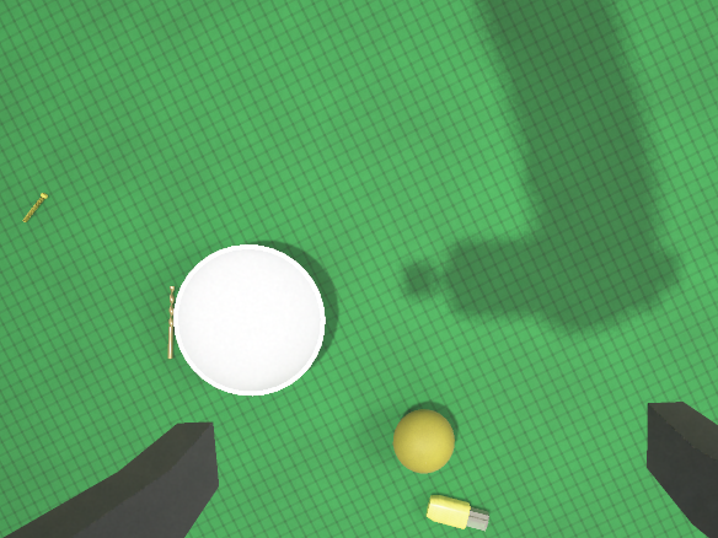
1. How far away does the ball at (423,441) sit from the point where this was shot?
0.398 metres
2. How far away does the bolt at (36,206) sit from the point where this was shot?
0.460 metres
3. How far away does the bowl at (248,319) sit from the point where this was shot?
0.446 metres
4. How far away does point (59,404) sit from the point where this was shot?
0.471 metres
5. How far away does point (82,36) sit from the point where this was shot?
0.452 metres
6. How far away does the plug at (456,512) sit from the point where this was shot?
0.426 metres
7. depth of point (10,510)
0.481 metres
8. what depth is point (558,120) at
0.415 metres
